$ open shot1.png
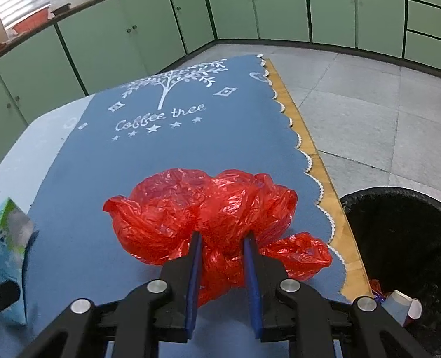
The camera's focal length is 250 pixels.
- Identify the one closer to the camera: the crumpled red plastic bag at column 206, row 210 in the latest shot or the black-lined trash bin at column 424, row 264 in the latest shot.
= crumpled red plastic bag
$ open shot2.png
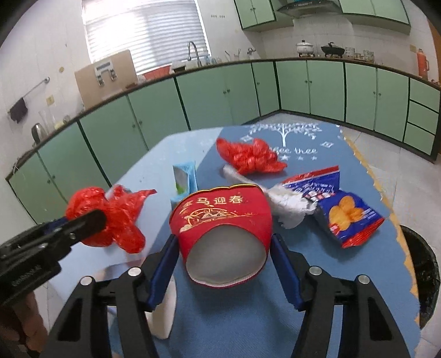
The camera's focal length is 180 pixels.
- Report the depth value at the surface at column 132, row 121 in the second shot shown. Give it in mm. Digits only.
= 1274
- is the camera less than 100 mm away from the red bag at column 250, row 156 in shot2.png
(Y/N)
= N
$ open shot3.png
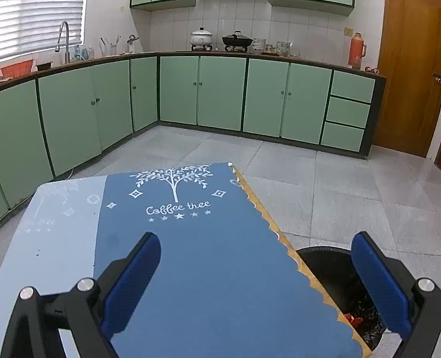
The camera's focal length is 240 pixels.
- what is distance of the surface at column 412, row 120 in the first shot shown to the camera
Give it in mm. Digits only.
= 951
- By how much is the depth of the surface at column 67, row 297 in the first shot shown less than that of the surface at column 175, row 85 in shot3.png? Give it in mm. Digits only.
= 2132
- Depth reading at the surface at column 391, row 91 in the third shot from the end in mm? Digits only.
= 1144
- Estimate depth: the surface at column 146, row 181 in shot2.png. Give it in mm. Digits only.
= 363
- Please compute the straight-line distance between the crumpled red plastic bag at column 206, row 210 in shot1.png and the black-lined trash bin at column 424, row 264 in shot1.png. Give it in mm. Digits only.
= 523
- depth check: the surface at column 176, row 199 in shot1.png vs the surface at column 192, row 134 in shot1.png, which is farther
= surface at column 192, row 134 in shot1.png
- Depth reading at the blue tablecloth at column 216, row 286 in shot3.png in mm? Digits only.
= 331
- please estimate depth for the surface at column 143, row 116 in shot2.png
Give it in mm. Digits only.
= 1315
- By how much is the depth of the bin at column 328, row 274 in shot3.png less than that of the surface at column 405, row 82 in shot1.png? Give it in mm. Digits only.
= 531
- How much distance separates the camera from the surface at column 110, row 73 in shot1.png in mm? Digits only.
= 1473
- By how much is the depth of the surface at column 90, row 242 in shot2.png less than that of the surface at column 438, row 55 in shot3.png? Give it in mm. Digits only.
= 1409
